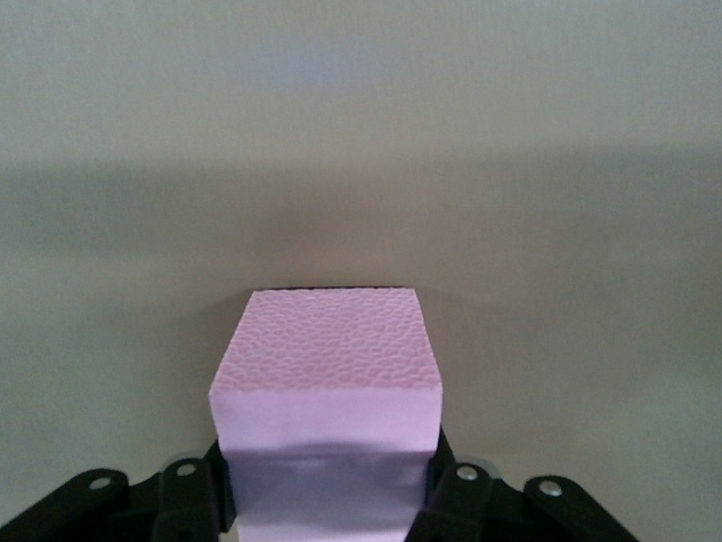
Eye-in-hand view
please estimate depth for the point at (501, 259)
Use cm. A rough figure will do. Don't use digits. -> Sixteen centimetres.
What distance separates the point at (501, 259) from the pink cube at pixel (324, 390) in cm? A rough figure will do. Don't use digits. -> Nine centimetres.
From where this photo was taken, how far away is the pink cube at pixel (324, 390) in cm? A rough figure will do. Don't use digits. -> Eleven centimetres.
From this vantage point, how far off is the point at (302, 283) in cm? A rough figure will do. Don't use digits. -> Sixteen centimetres.
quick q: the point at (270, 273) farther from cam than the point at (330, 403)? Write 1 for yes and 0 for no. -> 1
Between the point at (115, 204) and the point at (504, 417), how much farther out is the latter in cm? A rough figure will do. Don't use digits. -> Four centimetres.
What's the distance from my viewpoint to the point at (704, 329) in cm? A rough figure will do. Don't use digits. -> Seventeen centimetres.
